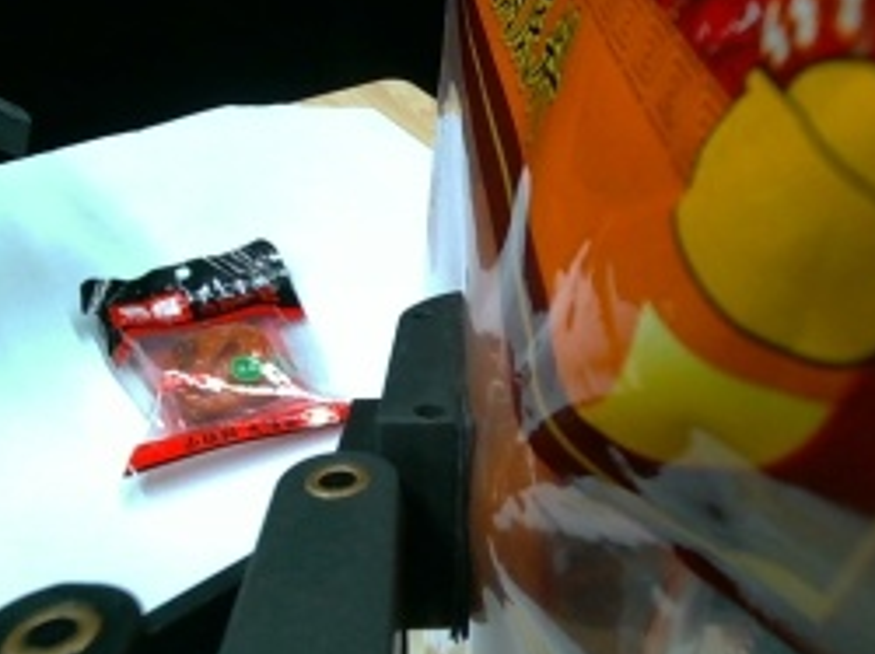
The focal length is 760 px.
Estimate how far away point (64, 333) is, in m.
0.437
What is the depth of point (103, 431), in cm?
38.5
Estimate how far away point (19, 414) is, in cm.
39.0
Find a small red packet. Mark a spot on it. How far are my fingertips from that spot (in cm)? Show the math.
Where the fingertips would meet: pixel (542, 345), depth ≈ 11.2 cm
Small red packet: pixel (201, 323), depth ≈ 42.4 cm
Ahead = object depth − fingertip depth = 42.4 − 11.2 = 31.2 cm
Right of the fingertips ≈ -16.5 cm
Down from the fingertips ≈ 0.6 cm
Total distance = √(ahead² + right² + down²) = √(31.2² + (-16.5)² + 0.6²) = 35.3 cm
